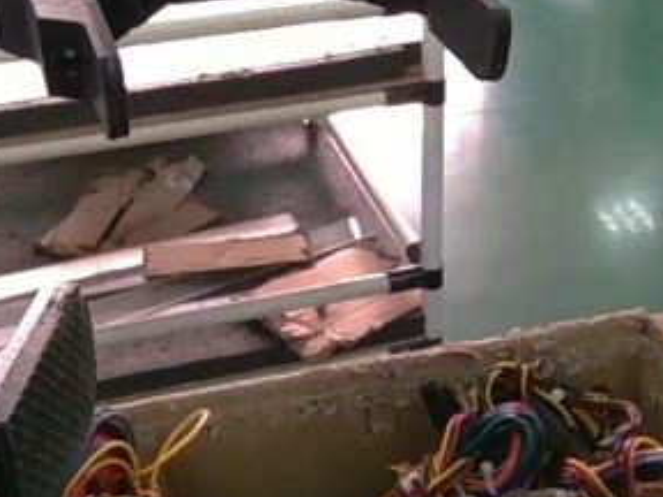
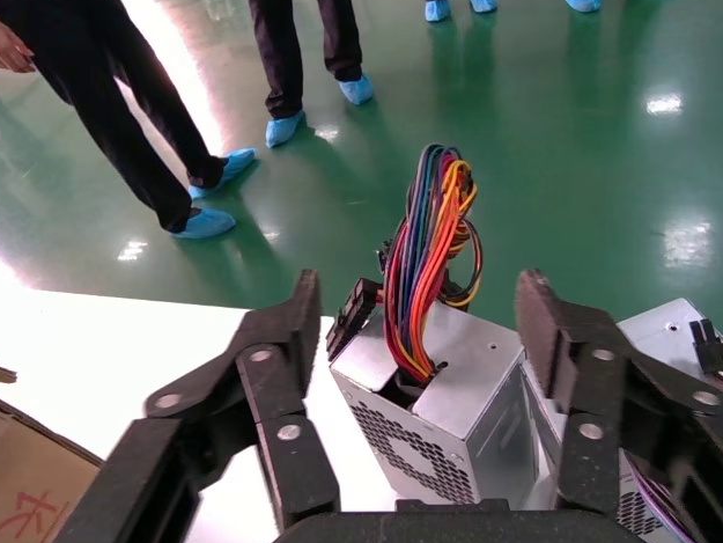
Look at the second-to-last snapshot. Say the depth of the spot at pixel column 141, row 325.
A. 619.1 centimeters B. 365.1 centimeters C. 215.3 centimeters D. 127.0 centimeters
D
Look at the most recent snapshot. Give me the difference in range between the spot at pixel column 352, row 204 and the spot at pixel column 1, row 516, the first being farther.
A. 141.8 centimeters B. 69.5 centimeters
A
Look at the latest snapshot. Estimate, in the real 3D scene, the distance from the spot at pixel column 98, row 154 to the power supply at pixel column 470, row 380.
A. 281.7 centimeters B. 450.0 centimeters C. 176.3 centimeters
A
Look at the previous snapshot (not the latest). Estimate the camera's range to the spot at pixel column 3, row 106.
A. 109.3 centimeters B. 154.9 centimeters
A
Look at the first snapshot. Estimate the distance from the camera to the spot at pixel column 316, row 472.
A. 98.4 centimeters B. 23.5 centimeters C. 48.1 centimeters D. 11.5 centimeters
C
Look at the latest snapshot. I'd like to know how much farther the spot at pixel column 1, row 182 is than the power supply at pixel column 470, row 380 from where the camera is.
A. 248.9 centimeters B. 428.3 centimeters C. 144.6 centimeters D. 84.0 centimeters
A
